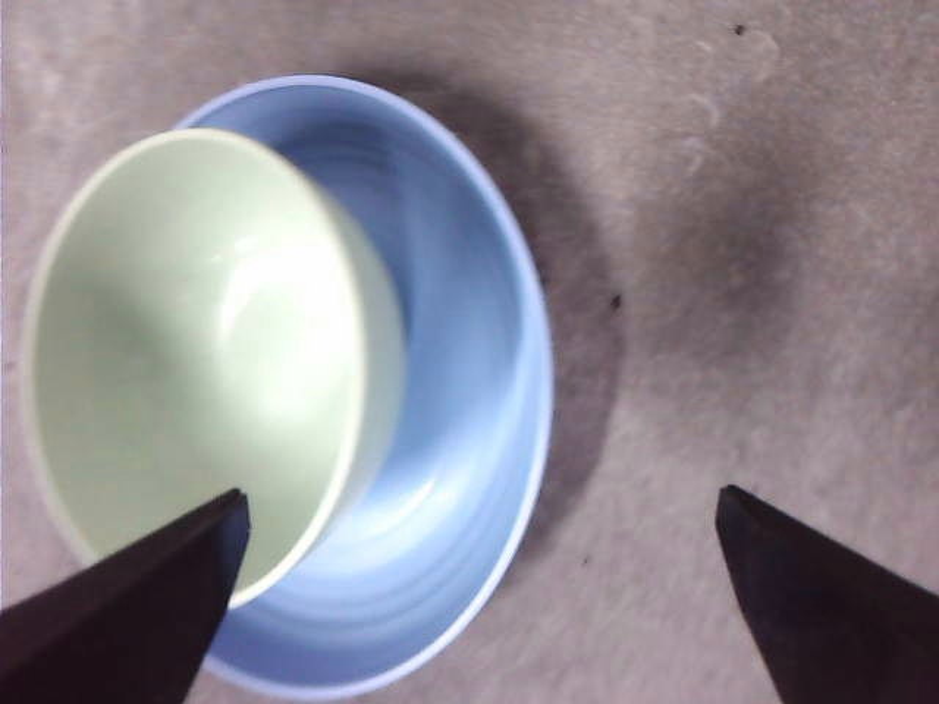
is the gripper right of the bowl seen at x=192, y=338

Yes.

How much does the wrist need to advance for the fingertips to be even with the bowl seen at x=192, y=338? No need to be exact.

0.14 m.

